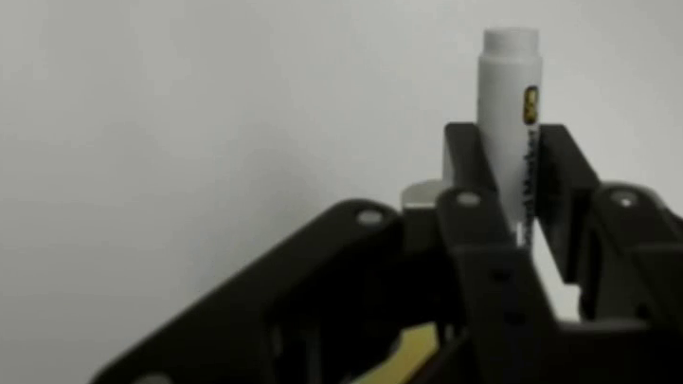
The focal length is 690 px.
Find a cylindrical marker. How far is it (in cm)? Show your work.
Location: (510, 60)
Opposite edges: (481, 135), (538, 137)
Span in pixels = √((538 - 481)² + (137 - 135)²) = 57 px
Real span ≈ 1.3 cm
Distance from the camera = focal length × real span / span in pixels = 690 × 1.3 / 57 = 15.7 cm
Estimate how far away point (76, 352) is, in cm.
31.4
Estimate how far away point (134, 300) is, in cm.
31.9
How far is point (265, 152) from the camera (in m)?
0.331
